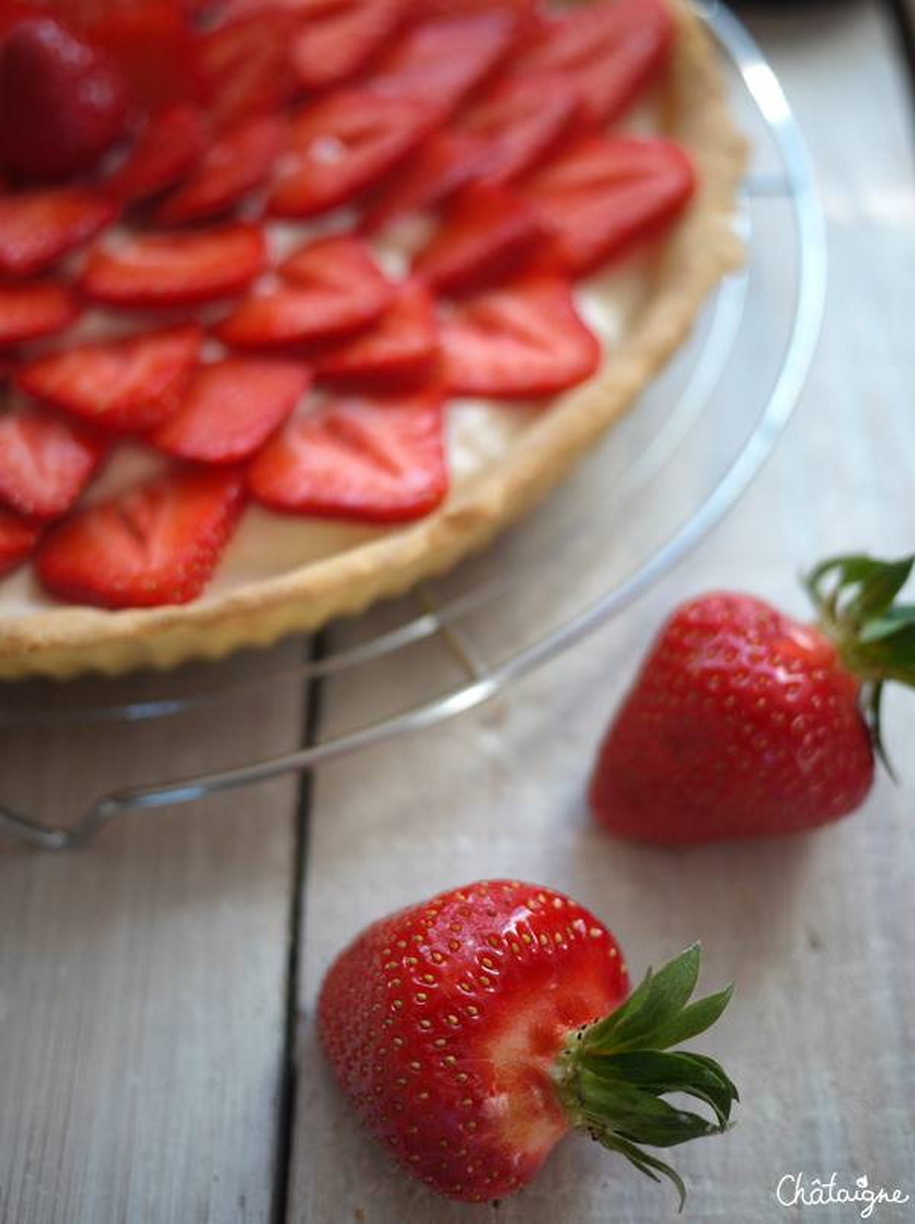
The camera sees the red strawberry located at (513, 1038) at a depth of 204 millimeters.
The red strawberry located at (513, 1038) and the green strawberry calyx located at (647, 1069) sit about 17 millimeters from each other.
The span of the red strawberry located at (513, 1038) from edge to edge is 39 millimeters.
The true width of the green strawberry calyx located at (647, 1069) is 26 millimeters.
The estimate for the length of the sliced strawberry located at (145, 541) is 32 millimeters.
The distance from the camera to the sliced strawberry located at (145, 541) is 250 millimeters.
